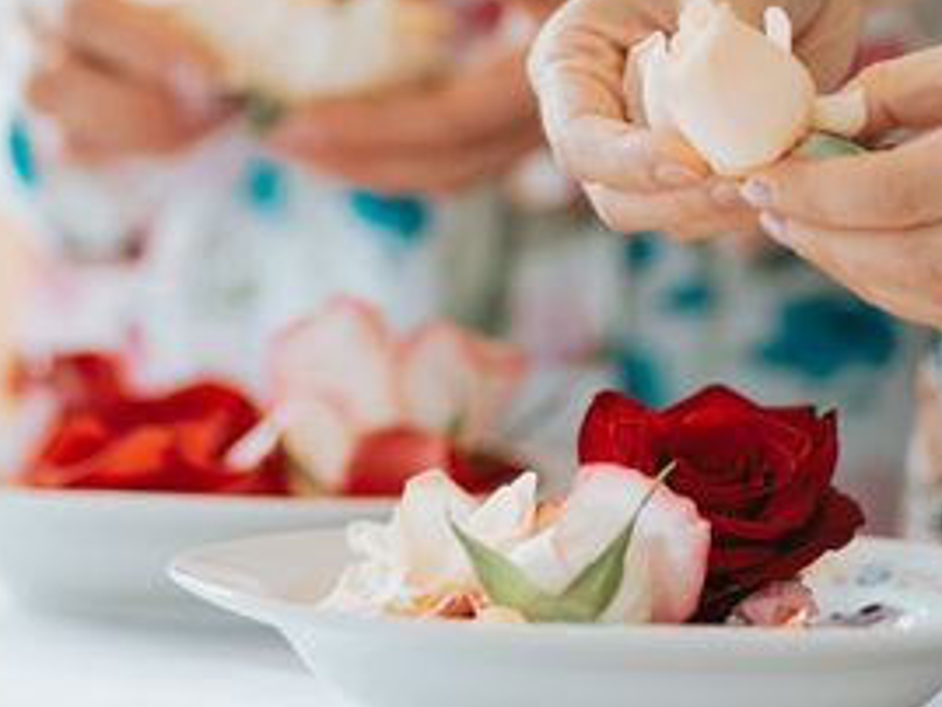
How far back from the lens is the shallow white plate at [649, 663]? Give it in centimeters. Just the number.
119
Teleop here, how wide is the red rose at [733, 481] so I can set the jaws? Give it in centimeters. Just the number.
7
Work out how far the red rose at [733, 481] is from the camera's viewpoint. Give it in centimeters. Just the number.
125
